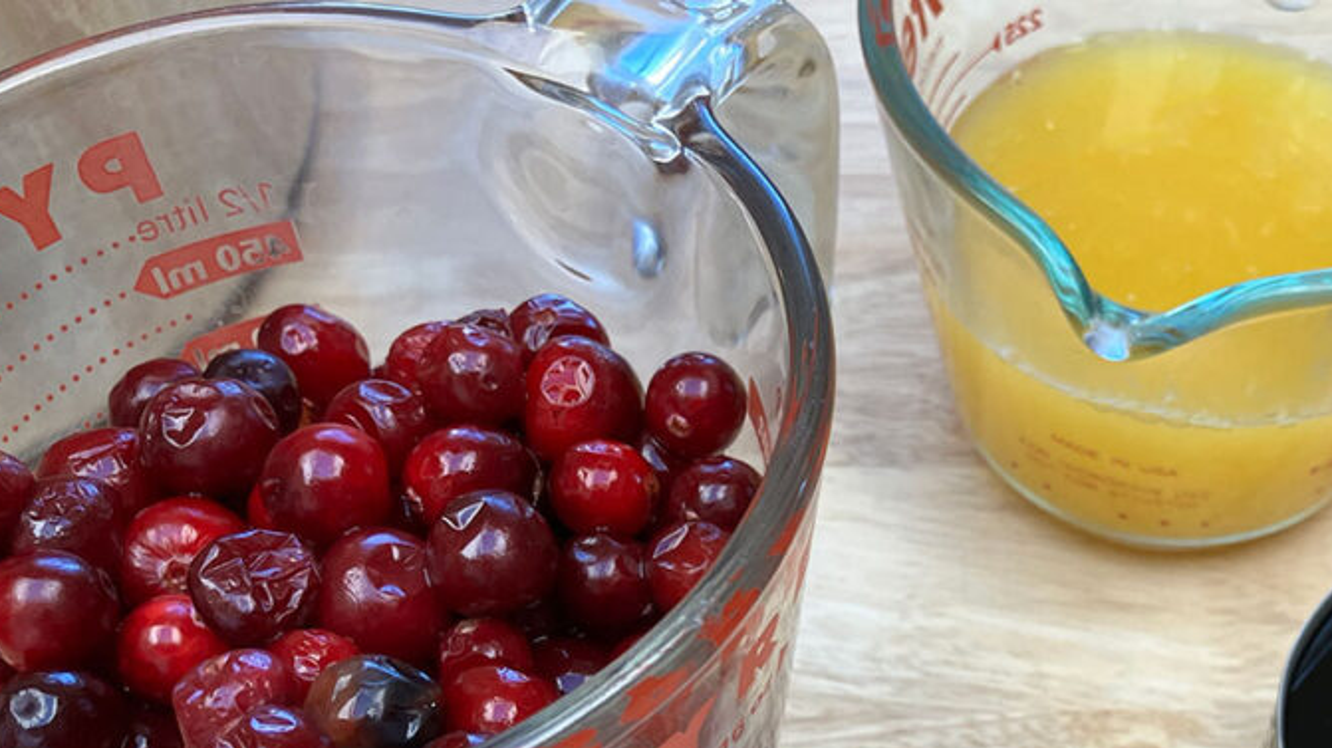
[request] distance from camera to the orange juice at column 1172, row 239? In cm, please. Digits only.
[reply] 35.3
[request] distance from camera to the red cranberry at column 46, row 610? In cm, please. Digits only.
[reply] 27.4
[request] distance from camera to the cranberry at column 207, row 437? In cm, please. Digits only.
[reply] 28.8
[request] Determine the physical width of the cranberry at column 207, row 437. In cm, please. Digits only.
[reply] 1.6
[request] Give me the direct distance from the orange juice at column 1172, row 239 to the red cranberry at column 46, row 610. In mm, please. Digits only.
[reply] 161
